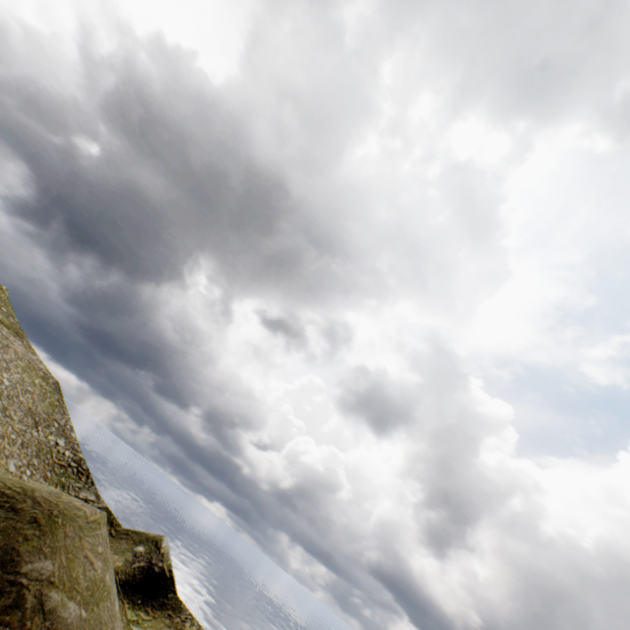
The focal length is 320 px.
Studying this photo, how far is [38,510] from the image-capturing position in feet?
50.8

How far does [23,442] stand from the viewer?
34.1 m

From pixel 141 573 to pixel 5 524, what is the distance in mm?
23012

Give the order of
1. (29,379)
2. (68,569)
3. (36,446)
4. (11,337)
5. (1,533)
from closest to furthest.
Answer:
(1,533), (68,569), (36,446), (29,379), (11,337)

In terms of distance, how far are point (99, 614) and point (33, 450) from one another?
1125 inches

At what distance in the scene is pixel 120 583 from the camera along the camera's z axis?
28.3 m

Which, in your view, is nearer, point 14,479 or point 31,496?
point 31,496

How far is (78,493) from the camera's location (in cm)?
3641

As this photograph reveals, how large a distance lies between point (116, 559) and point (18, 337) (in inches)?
1670

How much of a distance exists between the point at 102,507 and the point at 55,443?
10098mm

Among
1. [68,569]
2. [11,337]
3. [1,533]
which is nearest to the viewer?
[1,533]

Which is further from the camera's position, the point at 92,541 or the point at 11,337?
the point at 11,337

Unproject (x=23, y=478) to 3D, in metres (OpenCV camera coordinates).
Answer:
(-29.13, 16.36, 31.44)

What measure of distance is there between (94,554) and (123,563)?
18379 millimetres

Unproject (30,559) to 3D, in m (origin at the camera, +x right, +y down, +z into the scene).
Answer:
(-12.34, 10.59, 13.64)

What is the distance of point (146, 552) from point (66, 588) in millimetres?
22439

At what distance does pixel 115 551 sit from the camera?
31047 millimetres

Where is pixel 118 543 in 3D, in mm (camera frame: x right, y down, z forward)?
(-20164, 23500, 32344)

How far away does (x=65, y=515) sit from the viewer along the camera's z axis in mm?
16516

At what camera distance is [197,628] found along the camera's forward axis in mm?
29781

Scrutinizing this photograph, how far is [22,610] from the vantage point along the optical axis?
40.1ft

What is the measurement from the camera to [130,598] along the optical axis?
28297 millimetres

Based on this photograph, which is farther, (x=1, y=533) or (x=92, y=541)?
(x=92, y=541)
